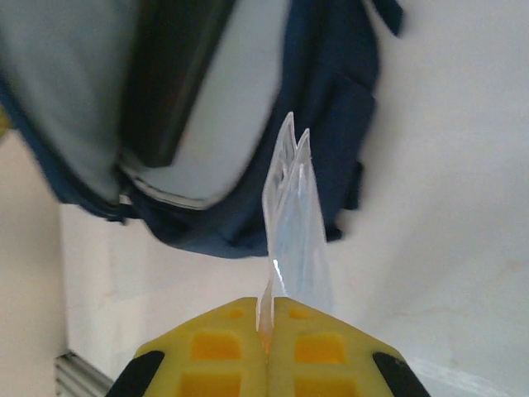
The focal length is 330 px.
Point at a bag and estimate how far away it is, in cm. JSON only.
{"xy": [70, 58], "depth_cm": 23.3}
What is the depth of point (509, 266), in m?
0.193
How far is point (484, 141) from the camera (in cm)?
19.7
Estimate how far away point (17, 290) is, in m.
0.630
